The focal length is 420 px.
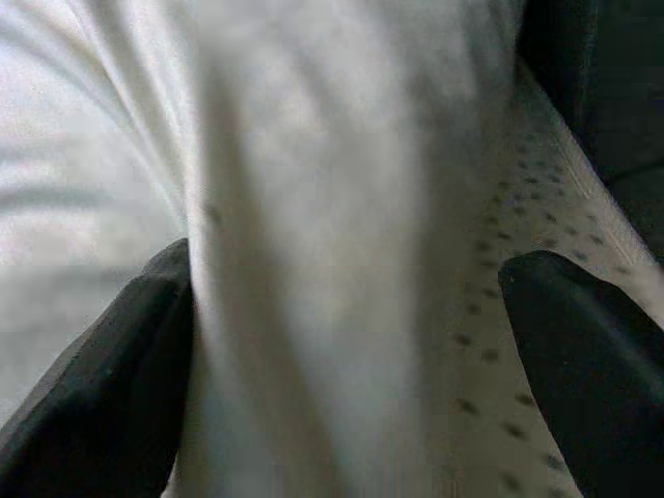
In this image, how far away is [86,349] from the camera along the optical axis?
2.53 inches

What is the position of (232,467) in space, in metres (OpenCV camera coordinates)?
(-0.017, 0.039, 0.074)

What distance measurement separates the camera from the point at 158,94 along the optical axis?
9.7 centimetres

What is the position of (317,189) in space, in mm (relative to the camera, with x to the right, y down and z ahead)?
(-3, -13, 100)

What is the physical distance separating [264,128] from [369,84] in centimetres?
3.8

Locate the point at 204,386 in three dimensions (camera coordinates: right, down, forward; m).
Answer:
(-0.022, 0.025, 0.075)

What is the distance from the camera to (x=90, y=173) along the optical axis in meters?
0.107

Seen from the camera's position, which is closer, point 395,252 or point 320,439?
point 320,439

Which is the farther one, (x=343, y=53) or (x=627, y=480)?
(x=343, y=53)

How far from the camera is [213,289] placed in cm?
7.7

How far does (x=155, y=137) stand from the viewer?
0.098 meters

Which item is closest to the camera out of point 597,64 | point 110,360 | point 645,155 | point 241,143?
point 110,360

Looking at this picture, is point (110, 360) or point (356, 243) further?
point (356, 243)

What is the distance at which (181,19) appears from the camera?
0.103 m

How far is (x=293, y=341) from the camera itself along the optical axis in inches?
3.21

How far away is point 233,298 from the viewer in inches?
3.11

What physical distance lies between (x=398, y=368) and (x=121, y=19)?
0.103 meters

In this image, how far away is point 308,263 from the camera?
0.091 m

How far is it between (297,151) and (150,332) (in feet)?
0.179

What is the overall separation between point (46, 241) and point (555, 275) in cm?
11.2

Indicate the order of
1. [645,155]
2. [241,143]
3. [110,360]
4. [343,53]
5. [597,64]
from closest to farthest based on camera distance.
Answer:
[110,360] → [241,143] → [343,53] → [645,155] → [597,64]

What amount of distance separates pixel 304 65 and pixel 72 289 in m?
0.081

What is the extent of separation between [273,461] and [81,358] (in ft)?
0.121
